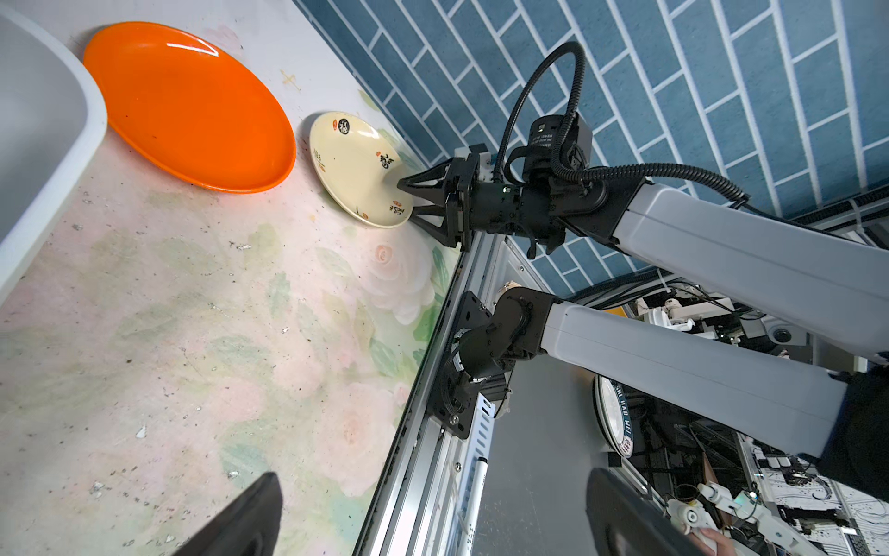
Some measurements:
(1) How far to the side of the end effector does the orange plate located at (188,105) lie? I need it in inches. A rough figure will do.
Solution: Probably 9 in left.
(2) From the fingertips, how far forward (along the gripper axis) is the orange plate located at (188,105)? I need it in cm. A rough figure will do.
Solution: 27 cm ahead.
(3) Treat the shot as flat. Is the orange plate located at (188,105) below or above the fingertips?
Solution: The orange plate located at (188,105) appears above the fingertips in the shot.
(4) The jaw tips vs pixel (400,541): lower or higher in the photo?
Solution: In the photo, the jaw tips appear higher than pixel (400,541).
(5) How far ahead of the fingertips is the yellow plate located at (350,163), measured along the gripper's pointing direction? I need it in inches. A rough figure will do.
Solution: Around 15 in forward.
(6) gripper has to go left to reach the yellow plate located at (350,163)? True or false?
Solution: true
